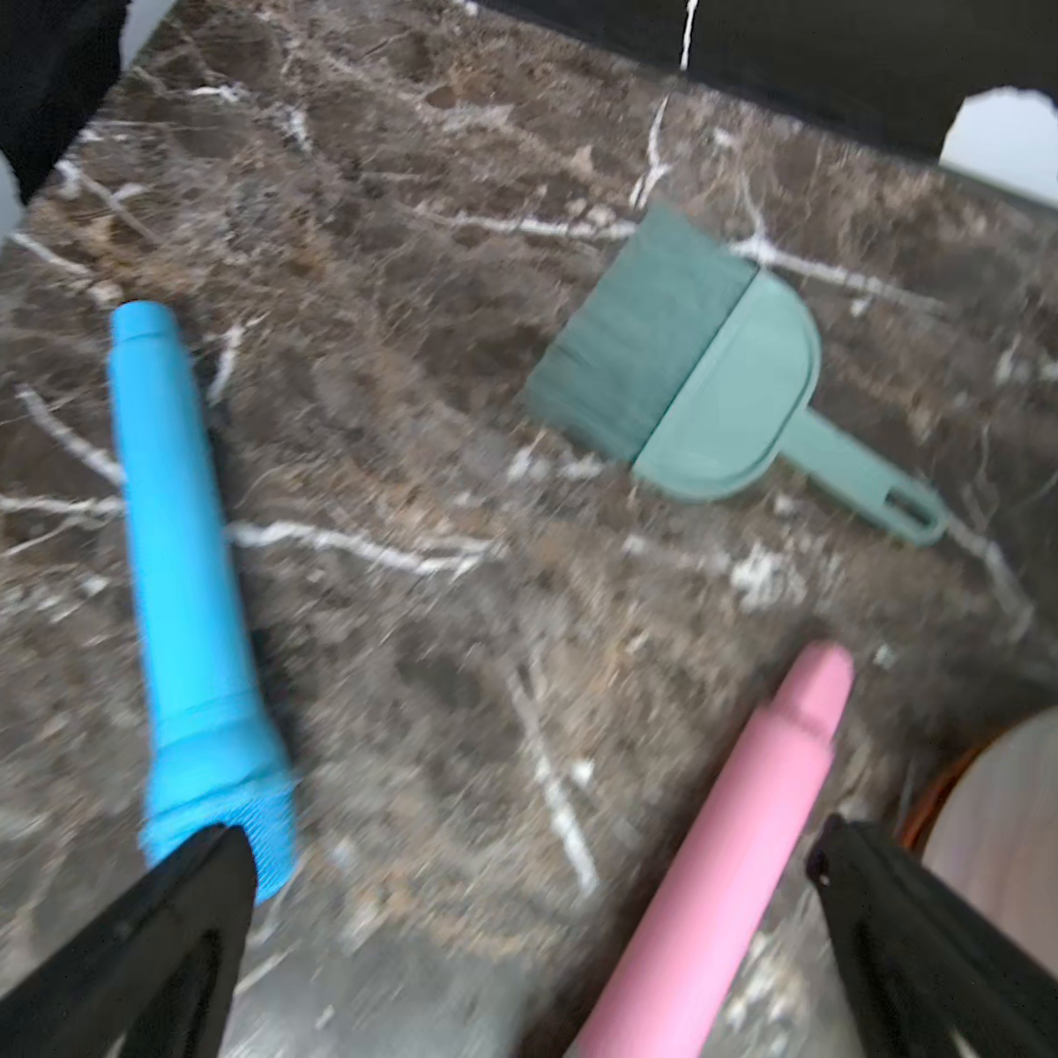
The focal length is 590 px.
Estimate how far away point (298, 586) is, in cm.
26.0
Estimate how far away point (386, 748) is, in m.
0.245
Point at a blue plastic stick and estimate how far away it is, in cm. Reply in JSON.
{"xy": [222, 762], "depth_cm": 20.2}
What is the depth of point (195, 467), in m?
0.246
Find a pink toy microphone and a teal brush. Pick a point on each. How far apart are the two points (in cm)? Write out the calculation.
Pink toy microphone: pixel (657, 1008), depth ≈ 20.1 cm
Teal brush: pixel (674, 376), depth ≈ 28.5 cm
Offset across the image ≈ 22.0 cm
Depth offset = 28.5 - 20.1 = 8.4 cm
Distance = sqrt(offset across the image^2 + depth offset^2) = sqrt(22.0^2 + 8.4^2) = 23.5 cm
